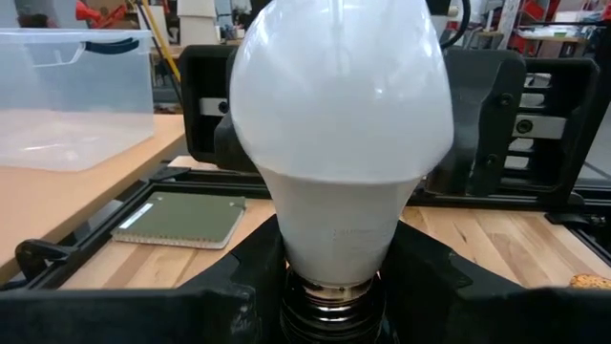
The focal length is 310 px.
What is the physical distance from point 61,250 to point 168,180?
0.732ft

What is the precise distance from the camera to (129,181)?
2.057ft

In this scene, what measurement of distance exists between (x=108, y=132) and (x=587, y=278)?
860 millimetres

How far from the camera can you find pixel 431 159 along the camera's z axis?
0.068 m

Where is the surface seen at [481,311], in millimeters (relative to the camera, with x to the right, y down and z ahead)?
(29, 23, 51)

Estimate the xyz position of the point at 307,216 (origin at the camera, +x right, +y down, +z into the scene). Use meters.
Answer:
(0.000, 0.010, 0.073)

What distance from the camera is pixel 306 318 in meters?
0.088

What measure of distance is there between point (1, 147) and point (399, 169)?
0.869 meters

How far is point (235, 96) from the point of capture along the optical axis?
0.240 ft

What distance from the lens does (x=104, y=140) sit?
68.2cm

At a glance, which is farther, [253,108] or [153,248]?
[153,248]

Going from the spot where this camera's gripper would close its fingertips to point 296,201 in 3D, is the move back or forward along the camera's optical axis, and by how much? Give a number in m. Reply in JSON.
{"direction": "back", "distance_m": 0.038}

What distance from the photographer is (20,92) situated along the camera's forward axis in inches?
21.93

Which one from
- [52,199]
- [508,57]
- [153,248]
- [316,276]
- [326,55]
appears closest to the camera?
[326,55]

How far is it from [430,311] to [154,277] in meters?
0.408

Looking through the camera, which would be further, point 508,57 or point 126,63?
point 126,63

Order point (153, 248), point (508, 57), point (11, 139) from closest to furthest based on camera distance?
point (508, 57) → point (153, 248) → point (11, 139)

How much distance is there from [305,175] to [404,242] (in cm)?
3.5

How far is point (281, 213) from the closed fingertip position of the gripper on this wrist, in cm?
3.5

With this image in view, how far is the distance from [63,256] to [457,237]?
0.546m

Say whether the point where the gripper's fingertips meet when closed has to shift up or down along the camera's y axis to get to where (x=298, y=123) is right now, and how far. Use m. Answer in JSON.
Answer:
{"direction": "up", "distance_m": 0.029}

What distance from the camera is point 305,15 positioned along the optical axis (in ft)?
0.213

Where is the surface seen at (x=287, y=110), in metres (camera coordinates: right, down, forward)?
(-0.004, -0.013, 0.063)

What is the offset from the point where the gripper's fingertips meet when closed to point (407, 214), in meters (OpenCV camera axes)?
(0.159, 0.048, 0.418)

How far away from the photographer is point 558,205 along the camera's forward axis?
1.727ft

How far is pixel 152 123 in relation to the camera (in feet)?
2.679

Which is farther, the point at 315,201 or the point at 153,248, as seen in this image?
the point at 153,248
